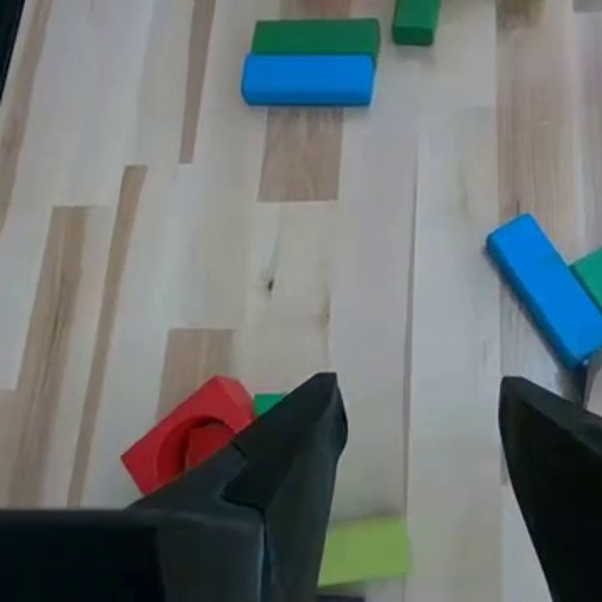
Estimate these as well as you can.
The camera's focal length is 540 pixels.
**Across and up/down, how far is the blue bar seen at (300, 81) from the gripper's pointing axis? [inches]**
2.0 to the left, 2.6 up

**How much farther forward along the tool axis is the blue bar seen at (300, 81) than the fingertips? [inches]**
9.3

